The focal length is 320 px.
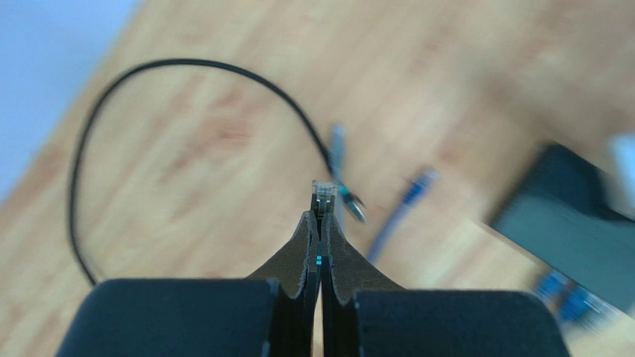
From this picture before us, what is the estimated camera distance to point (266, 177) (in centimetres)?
34.1

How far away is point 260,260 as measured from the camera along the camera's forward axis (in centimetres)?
35.2

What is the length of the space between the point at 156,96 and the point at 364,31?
8.87 inches

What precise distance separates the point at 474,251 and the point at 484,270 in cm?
2.5

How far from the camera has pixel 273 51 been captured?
0.326 m

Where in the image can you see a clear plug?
(322, 195)

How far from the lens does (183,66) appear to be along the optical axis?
0.331 metres

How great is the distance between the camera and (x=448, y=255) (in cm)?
34.3

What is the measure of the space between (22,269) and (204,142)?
262 mm

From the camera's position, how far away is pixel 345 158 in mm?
335

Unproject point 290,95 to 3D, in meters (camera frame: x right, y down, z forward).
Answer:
(-0.032, -0.088, 0.330)

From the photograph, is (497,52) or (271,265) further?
(497,52)

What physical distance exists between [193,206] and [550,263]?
36.9 cm

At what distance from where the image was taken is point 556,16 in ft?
1.019

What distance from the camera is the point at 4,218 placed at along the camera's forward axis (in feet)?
1.176

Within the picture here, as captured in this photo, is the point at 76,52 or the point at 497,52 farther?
the point at 76,52

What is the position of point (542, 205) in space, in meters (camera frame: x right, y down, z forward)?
(0.213, 0.023, 0.307)
